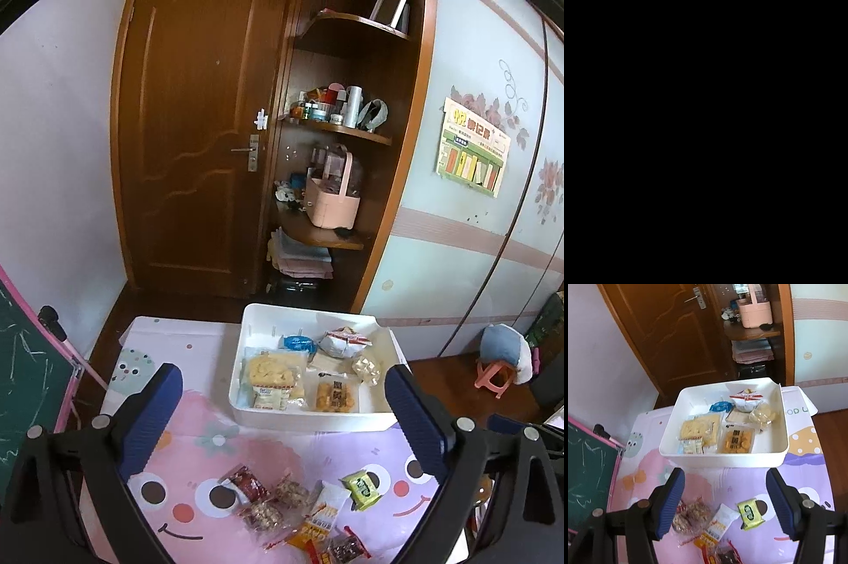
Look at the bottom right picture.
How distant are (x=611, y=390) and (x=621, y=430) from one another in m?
0.34

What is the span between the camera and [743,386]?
1.586 ft

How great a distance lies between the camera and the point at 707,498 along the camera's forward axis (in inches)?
15.20

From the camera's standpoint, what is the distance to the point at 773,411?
0.42 m

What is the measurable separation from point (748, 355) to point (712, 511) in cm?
102.5

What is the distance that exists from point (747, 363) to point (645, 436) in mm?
835

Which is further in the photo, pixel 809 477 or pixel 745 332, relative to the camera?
pixel 745 332

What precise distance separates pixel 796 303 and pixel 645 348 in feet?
4.42

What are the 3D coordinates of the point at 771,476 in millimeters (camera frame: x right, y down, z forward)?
(41, 34, 98)

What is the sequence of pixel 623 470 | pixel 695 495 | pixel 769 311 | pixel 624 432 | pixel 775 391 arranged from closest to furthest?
pixel 695 495 → pixel 775 391 → pixel 623 470 → pixel 769 311 → pixel 624 432

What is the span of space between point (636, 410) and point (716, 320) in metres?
1.05

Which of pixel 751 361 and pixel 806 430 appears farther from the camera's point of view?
pixel 751 361

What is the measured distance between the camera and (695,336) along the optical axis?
1284mm

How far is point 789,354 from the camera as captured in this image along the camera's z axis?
752 millimetres

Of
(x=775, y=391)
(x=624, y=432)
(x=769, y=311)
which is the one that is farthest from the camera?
(x=624, y=432)

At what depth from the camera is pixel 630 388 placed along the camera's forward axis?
138.5 cm

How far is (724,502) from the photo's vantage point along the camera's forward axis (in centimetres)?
36.6

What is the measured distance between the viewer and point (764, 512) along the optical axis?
31.8 centimetres

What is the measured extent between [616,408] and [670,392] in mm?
759

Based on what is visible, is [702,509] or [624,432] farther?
[624,432]

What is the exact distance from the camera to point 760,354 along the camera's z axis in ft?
3.44

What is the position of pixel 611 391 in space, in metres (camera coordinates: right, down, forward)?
(-0.783, -0.262, 1.156)

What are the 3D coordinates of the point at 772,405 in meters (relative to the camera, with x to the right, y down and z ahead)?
(0.200, -0.059, 0.486)
